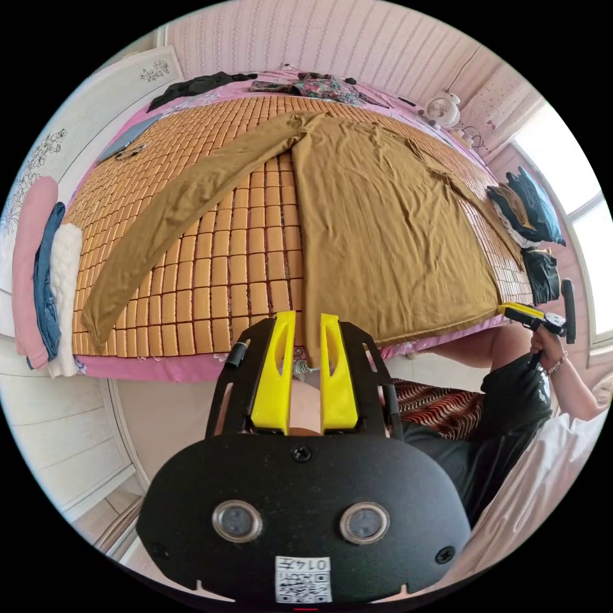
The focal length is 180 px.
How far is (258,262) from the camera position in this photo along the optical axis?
217 millimetres

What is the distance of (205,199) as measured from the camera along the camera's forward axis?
21.9 cm

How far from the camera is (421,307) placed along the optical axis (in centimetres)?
24.2

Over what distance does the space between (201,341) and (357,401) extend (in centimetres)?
19.3

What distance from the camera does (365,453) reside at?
0.045m

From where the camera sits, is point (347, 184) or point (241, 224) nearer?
point (241, 224)

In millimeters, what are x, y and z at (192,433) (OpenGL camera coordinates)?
(-536, -559, -606)

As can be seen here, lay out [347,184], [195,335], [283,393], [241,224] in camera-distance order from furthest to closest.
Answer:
[347,184] > [241,224] > [195,335] > [283,393]

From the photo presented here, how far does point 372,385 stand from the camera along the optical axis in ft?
0.240

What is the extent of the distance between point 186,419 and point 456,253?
109.9cm

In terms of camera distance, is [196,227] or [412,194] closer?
[196,227]

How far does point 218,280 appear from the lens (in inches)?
8.10

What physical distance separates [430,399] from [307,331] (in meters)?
0.446

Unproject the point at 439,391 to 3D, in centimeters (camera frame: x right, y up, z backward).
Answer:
(39.4, -23.9, -42.9)

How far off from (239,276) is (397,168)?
430 millimetres

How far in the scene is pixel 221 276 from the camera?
8.15 inches

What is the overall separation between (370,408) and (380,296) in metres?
0.192

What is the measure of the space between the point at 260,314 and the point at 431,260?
29.0 cm

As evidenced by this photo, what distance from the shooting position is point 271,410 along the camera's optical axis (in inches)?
2.50

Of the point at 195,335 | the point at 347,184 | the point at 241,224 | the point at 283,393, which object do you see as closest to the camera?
the point at 283,393

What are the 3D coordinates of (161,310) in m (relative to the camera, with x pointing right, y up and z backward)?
(-0.191, 0.002, -0.187)

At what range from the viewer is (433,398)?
0.395 metres

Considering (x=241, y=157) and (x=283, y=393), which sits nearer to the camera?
(x=283, y=393)
